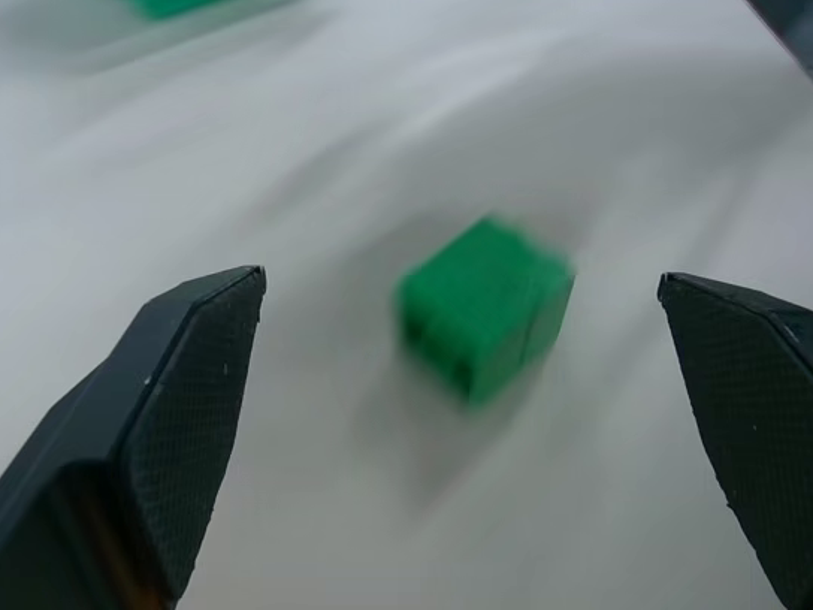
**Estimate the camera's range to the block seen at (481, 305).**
0.156 m

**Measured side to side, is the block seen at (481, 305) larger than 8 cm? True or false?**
False

